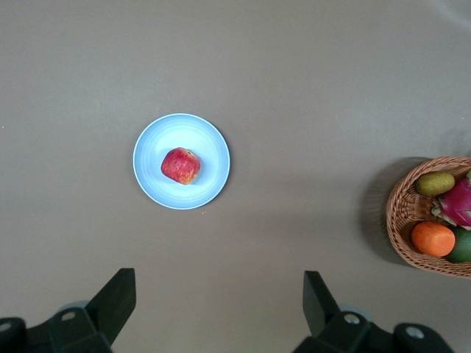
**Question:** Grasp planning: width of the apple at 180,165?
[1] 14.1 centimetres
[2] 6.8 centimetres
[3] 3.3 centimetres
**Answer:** 2

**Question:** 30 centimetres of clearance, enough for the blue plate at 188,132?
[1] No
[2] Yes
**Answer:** 2

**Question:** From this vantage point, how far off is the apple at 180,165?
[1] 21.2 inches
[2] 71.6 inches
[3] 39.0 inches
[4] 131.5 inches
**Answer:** 1

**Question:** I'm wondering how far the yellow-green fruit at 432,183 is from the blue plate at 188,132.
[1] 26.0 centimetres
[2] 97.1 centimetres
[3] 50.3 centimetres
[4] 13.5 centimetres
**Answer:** 3

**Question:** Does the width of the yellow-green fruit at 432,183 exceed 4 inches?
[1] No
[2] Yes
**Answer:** 1

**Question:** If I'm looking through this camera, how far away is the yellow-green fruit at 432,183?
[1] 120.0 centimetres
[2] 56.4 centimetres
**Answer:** 2

